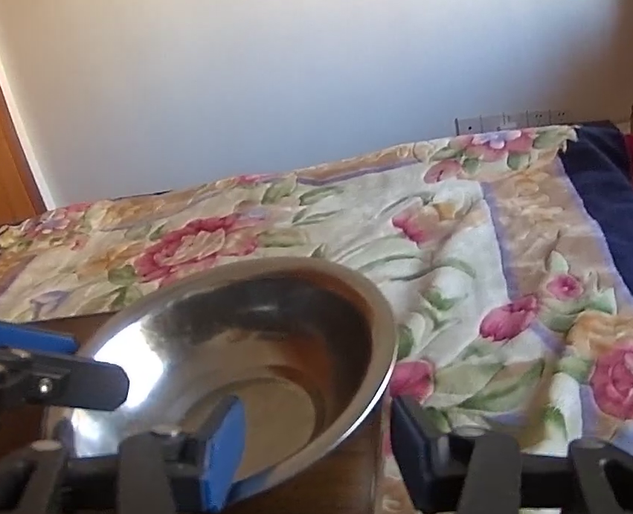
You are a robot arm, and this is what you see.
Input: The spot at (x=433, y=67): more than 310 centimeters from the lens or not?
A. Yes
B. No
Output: B
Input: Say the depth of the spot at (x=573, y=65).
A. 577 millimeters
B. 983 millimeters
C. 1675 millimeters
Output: C
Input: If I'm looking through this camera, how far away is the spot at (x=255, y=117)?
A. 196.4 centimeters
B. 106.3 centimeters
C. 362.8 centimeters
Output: A
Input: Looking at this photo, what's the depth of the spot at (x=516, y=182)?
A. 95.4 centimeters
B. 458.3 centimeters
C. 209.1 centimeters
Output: A
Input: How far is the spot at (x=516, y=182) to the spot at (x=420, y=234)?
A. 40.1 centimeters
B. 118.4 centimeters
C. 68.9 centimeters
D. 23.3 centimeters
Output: D
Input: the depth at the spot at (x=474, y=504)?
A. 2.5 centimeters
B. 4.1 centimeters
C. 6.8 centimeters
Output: C
